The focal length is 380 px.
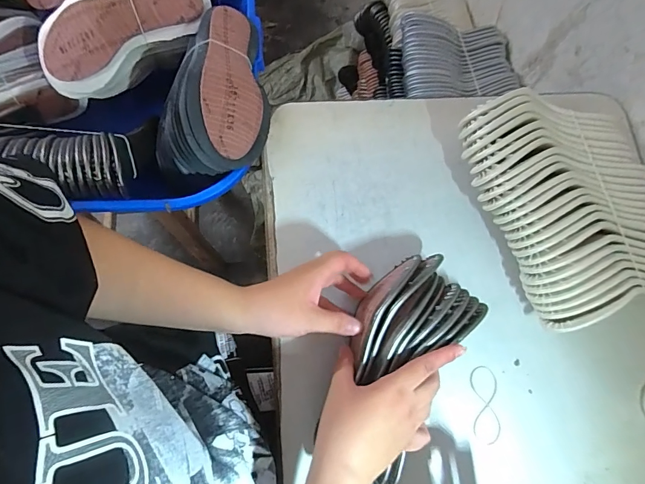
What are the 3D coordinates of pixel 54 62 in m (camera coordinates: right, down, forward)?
(-0.360, -0.242, 0.514)

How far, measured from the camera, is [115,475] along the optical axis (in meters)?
0.195

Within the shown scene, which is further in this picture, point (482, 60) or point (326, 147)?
point (482, 60)

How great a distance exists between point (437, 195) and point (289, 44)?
4.007 ft

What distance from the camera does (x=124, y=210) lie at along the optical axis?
0.476 meters

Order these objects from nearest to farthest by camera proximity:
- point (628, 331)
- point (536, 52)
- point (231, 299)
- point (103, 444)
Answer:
point (103, 444) → point (231, 299) → point (628, 331) → point (536, 52)

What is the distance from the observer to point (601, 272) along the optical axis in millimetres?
411

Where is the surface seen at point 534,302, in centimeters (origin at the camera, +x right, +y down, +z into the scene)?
(24.1, 6.9, 43.4)

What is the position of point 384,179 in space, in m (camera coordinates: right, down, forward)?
(0.082, -0.082, 0.500)

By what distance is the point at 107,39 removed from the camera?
0.502 metres

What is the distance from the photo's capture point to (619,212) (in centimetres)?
44.7

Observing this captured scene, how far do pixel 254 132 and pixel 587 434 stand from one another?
533 millimetres

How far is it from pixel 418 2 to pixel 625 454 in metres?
0.894

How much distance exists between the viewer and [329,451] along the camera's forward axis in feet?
1.046

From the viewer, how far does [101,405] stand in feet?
0.691

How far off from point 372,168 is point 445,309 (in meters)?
0.208

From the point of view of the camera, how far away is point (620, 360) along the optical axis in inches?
18.00

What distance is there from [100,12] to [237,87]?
8.31 inches

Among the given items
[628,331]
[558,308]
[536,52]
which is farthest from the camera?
[536,52]

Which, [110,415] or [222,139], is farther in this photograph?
[222,139]

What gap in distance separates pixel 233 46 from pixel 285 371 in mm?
427

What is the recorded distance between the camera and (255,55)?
535 mm
